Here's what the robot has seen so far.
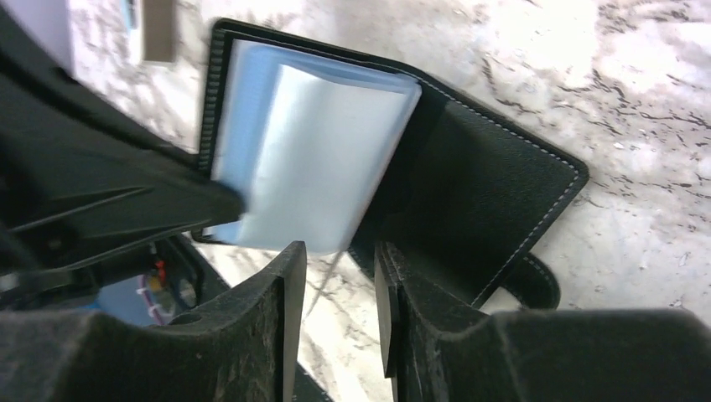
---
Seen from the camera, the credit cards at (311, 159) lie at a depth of 145 mm.
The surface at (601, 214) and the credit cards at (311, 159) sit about 111 mm from each other.
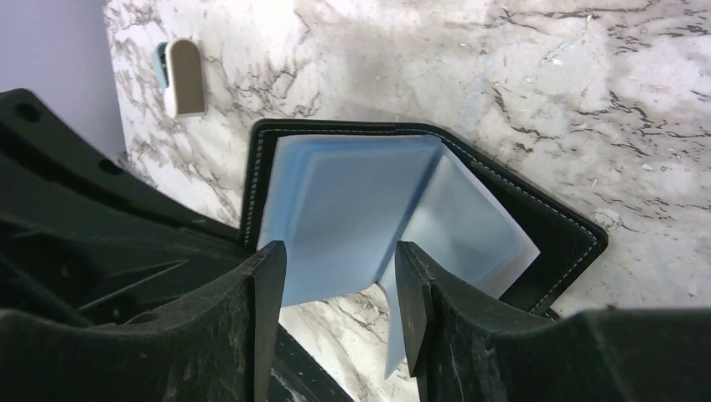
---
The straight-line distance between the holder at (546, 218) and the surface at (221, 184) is 286 mm.
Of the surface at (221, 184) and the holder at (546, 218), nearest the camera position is the holder at (546, 218).
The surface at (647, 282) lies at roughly 125 mm from the camera.
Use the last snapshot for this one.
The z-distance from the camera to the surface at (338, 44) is 195 mm.
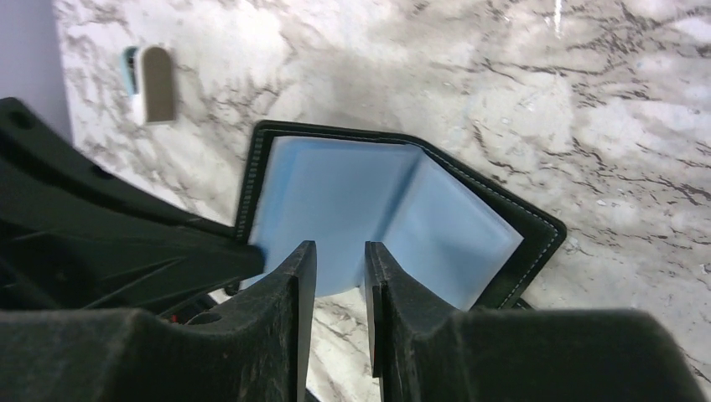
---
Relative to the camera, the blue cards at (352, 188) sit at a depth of 171 mm.
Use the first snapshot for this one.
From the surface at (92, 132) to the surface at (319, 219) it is 93 mm.
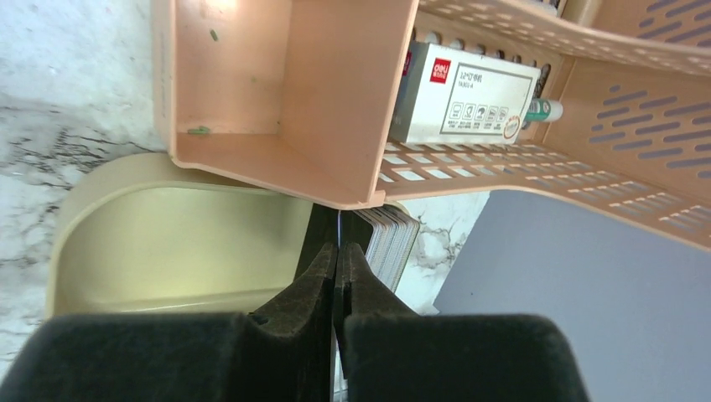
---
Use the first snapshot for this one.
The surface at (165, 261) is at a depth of 403 mm.
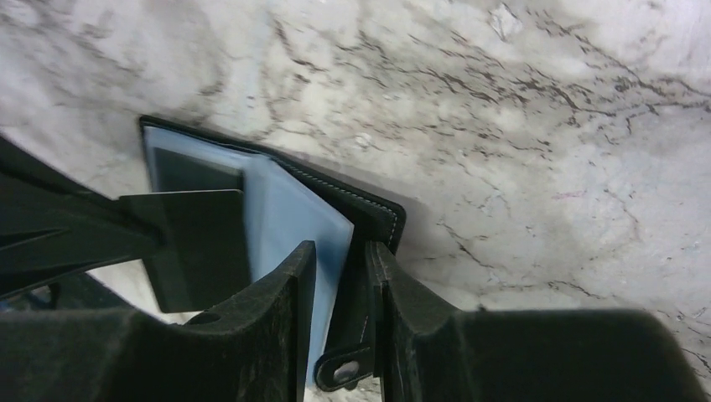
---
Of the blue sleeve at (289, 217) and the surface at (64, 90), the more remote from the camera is the surface at (64, 90).
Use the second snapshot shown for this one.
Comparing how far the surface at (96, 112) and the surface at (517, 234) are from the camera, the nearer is the surface at (517, 234).
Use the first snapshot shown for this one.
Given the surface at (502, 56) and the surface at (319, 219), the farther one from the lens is the surface at (319, 219).
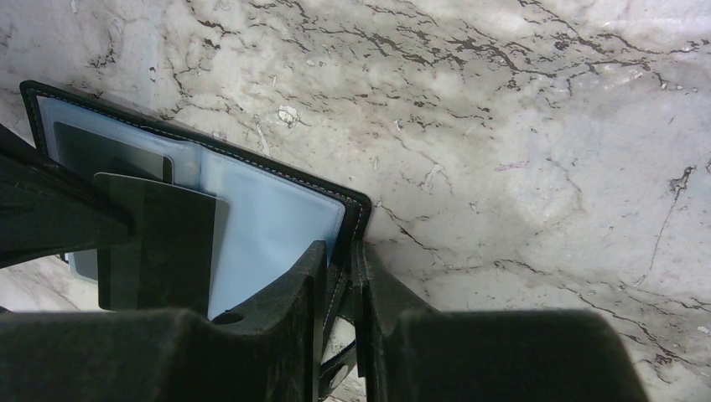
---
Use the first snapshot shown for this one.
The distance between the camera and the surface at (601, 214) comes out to 132 mm.
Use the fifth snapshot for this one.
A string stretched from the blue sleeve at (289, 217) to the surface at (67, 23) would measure 180 mm.
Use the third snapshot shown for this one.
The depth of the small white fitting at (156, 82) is 290 mm.
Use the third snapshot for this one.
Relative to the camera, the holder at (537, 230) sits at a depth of 153 mm.
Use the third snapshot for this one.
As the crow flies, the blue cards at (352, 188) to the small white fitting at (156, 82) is 219 mm.
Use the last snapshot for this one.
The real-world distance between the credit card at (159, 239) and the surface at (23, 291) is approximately 156 mm.
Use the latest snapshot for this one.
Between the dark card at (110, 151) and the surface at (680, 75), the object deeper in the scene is the dark card at (110, 151).
